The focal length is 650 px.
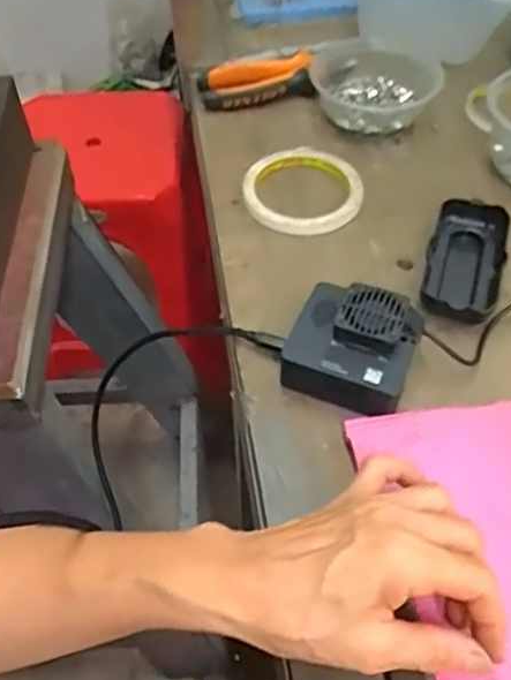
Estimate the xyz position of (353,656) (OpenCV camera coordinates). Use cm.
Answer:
(4.3, 13.7, 28.4)

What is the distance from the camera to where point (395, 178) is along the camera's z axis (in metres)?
0.568

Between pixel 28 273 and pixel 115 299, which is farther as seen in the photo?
pixel 115 299

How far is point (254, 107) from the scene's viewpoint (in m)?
0.616

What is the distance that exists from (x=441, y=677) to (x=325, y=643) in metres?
0.076

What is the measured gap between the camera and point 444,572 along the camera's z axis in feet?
0.927

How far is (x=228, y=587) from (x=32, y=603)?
95 mm

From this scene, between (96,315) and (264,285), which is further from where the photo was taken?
(96,315)

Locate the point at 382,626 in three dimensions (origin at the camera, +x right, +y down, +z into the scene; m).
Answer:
(0.055, 0.124, 0.282)

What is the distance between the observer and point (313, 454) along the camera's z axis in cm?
40.0

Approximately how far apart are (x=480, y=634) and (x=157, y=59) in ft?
4.913

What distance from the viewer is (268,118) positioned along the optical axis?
24.18 inches

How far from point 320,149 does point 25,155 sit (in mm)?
270

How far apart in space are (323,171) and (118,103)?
0.697m

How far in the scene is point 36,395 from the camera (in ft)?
1.732

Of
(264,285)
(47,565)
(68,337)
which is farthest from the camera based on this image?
(68,337)

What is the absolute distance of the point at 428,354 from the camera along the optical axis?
17.49 inches

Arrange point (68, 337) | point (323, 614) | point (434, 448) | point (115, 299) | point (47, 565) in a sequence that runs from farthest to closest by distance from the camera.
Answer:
point (68, 337) → point (115, 299) → point (434, 448) → point (47, 565) → point (323, 614)

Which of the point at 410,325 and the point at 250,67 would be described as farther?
the point at 250,67

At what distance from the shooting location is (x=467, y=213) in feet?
1.676

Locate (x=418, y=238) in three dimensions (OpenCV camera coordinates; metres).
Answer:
(0.128, -0.081, 0.518)

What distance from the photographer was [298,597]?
0.918 feet

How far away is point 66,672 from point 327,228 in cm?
75.5
